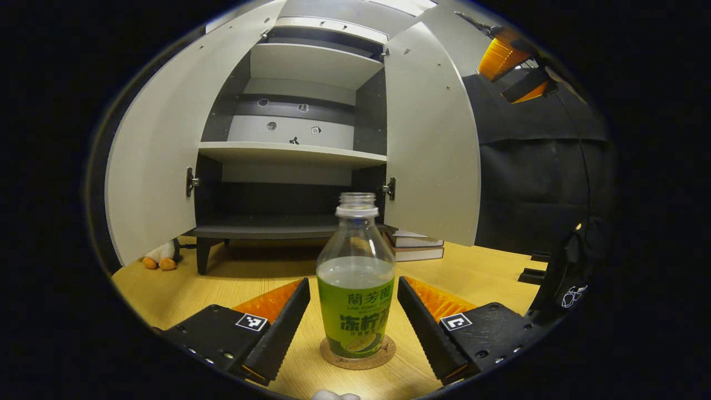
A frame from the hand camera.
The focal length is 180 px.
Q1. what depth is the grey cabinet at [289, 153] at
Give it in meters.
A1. approx. 0.344 meters

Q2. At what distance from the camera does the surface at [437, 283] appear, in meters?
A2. approx. 0.333 meters

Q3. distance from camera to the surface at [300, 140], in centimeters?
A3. approx. 57.6 centimeters

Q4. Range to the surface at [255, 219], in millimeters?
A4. approx. 411 millimeters

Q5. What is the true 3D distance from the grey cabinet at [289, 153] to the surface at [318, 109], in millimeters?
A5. approx. 375 millimeters

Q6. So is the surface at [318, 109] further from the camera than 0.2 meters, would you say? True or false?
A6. true

